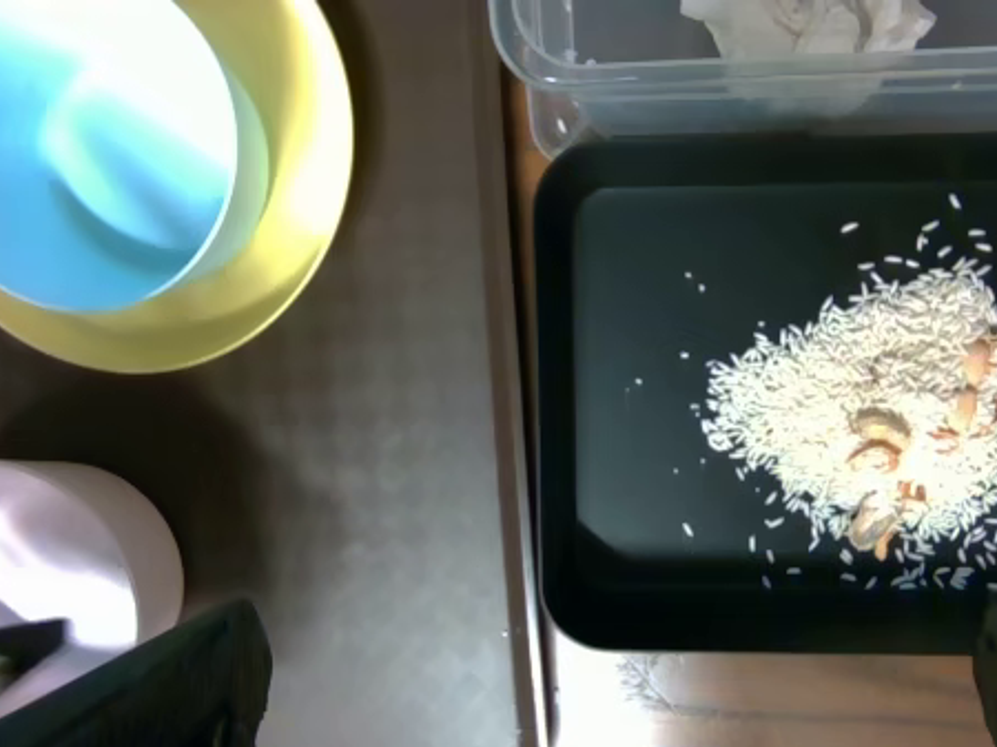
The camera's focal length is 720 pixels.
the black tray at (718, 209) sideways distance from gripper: right 43 millimeters
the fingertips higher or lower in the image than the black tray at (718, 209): lower
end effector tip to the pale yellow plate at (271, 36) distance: 290 millimeters
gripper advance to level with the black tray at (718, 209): 222 millimeters
